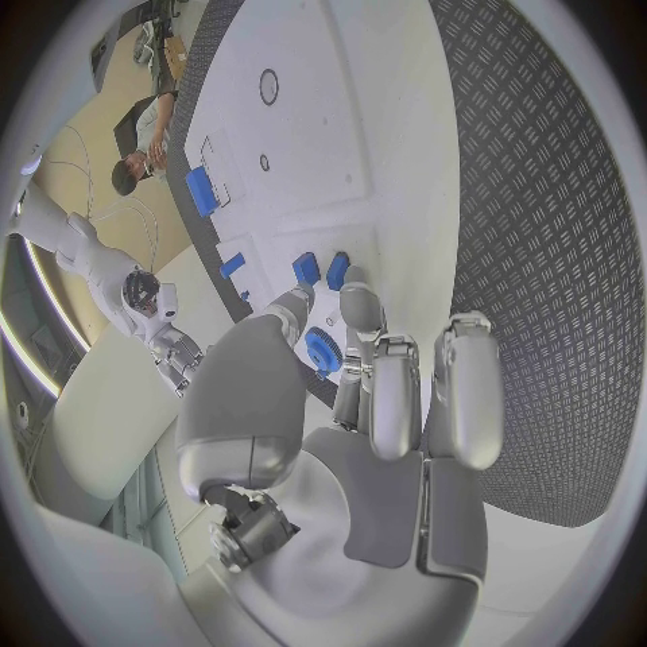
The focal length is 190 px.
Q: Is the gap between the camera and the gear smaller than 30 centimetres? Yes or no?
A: yes
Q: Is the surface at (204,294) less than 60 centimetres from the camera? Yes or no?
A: no
